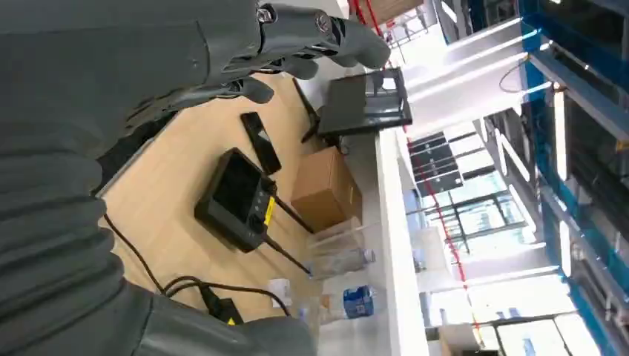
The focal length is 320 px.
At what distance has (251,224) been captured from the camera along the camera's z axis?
605mm

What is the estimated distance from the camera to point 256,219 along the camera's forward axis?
2.042ft
